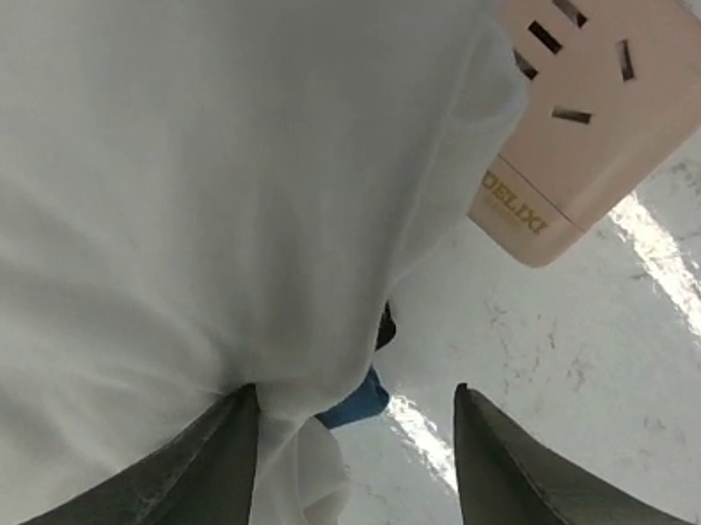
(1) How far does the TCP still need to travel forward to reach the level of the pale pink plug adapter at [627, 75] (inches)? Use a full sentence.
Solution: Moving straight along its axis, the tool tip reaches the level of the pale pink plug adapter at [627, 75] after 1.6in.
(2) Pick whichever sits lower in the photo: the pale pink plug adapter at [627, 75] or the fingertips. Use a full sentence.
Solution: The fingertips are lower in the photo.
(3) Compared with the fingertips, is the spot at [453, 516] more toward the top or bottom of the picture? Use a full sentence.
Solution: The spot at [453, 516] is closer to the bottom edge than the fingertips.
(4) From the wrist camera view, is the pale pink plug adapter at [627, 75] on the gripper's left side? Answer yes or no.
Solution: no
